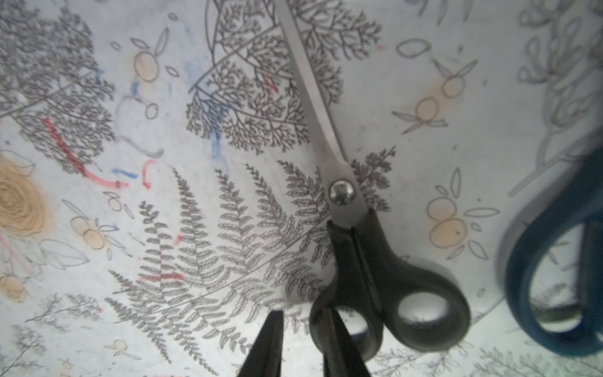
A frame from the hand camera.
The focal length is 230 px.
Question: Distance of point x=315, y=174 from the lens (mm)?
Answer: 84 mm.

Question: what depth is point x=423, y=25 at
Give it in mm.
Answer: 66 mm.

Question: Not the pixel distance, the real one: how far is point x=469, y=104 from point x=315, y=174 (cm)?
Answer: 5.3 cm.

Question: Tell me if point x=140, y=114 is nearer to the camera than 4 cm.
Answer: No.

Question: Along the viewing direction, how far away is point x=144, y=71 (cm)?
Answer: 8.0 cm.

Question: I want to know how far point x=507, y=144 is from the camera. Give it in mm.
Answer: 73 mm.

